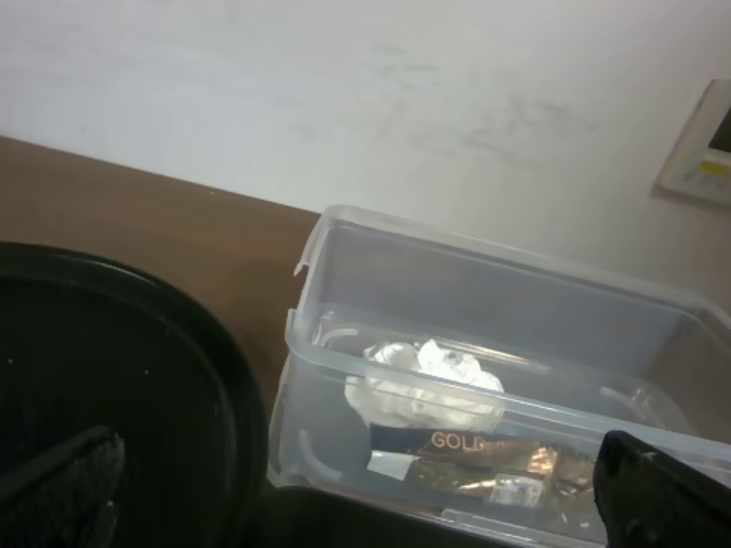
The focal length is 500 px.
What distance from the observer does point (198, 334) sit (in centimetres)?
35.3

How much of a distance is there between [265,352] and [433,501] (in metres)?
0.163

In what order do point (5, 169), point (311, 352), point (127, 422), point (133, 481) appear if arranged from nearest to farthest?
point (311, 352) < point (133, 481) < point (127, 422) < point (5, 169)

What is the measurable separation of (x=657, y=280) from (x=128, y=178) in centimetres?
68.4

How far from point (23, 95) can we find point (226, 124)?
24.3 cm

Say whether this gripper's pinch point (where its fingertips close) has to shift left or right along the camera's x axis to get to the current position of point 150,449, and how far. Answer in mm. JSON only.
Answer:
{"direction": "left", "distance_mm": 119}

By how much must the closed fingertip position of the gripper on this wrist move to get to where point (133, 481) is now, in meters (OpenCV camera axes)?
(-0.120, 0.074, 0.161)

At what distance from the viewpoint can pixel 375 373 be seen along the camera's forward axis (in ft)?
0.774

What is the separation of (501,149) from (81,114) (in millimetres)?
503

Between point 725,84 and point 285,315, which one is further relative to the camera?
point 725,84

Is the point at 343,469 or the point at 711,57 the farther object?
the point at 711,57

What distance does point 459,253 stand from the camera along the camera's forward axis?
395 millimetres

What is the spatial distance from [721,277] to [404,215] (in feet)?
1.402

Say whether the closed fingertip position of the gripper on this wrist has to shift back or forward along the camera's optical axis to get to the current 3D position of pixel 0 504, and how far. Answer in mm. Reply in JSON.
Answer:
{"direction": "back", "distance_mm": 31}

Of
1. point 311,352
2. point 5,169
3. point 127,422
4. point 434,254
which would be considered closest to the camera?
point 311,352

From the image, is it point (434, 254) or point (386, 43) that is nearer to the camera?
point (434, 254)

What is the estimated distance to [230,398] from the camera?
1.027 ft

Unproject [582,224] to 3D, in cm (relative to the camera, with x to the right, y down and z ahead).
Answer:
(27.3, -6.2, 62.5)

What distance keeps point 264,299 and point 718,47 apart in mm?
538

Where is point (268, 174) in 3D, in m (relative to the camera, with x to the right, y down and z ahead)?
(-0.120, -0.123, 0.609)

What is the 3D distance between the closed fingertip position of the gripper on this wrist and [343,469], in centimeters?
21.3

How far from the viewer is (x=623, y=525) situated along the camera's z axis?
0.283ft

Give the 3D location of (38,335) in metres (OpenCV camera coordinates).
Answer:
(-0.220, 0.042, 0.327)

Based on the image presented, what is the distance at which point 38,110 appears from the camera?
580 millimetres

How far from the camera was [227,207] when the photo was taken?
22.67 inches

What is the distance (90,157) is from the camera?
0.605 metres

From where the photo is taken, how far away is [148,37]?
1.767 ft
